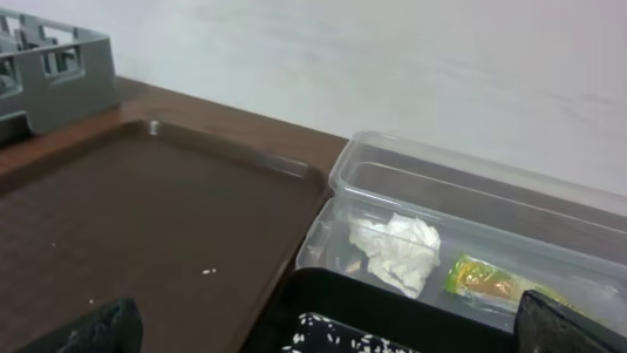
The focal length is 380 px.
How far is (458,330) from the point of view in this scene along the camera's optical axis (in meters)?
0.271

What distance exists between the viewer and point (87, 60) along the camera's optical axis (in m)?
0.535

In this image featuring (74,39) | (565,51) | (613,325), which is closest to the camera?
(613,325)

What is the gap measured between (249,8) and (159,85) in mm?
230

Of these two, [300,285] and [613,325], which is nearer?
[300,285]

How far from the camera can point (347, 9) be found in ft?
1.812

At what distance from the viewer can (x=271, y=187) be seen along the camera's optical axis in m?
0.458

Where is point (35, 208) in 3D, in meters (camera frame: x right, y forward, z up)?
(-0.263, 0.361, -0.030)

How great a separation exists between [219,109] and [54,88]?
0.235 meters

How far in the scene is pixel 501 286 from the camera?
0.326 metres

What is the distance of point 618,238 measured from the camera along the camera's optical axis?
35.6 cm

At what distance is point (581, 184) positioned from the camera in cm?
54.6

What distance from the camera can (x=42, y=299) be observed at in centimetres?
27.6

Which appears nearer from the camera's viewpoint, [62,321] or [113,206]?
[62,321]

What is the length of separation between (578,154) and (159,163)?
1.864 ft

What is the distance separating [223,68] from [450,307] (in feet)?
1.707

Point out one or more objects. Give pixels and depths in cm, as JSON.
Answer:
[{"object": "plain white wall", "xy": [417, 49], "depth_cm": 54.4}]

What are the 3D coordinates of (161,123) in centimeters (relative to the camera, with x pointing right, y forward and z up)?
(-21.0, 53.1, 7.3)
